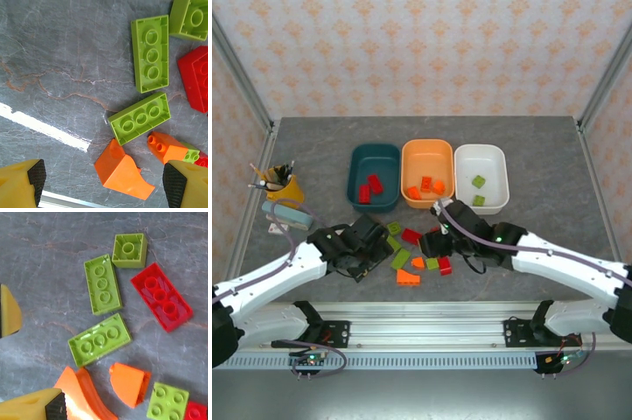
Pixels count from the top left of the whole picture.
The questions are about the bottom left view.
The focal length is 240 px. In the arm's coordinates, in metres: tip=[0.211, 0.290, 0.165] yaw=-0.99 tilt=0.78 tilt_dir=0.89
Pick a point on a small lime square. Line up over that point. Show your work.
Small lime square: pixel (167, 401)
Spot straight below the gripper: (179, 386)
Offset right in the image ≈ -0.010 m
Offset up in the image ≈ -0.012 m
Image right, in the arm's axes = (cos(yaw), sin(yaw)) = (cos(-0.99), sin(-0.99)) = (0.549, -0.836)
Image up, in the arm's axes = (-sin(yaw), cos(yaw)) = (0.836, 0.549)
Move = offset right * image right + offset up * image up = -0.010 * (0.549, -0.836) + (-0.012) * (0.836, 0.549) = (-0.016, 0.002) m
Target = tip + move = (0.211, 0.290) + (-0.016, 0.002) = (0.195, 0.292) m
Distance to move = sqrt((-0.016)^2 + 0.002^2) = 0.016 m
Lined up before the move (within 0.02 m)? 0.016 < 0.02, so yes
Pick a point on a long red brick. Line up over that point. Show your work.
Long red brick: pixel (161, 297)
Spot straight below the gripper: (179, 386)
Offset right in the image ≈ -0.013 m
Offset up in the image ≈ 0.085 m
Image right, in the arm's axes = (cos(yaw), sin(yaw)) = (cos(-0.99), sin(-0.99)) = (0.549, -0.836)
Image up, in the arm's axes = (-sin(yaw), cos(yaw)) = (0.836, 0.549)
Move = offset right * image right + offset up * image up = -0.013 * (0.549, -0.836) + 0.085 * (0.836, 0.549) = (0.064, 0.058) m
Target = tip + move = (0.211, 0.290) + (0.064, 0.058) = (0.275, 0.348) m
Distance to move = sqrt(0.064^2 + 0.058^2) = 0.086 m
Lined up before the move (within 0.02 m)? 0.086 >= 0.02, so no
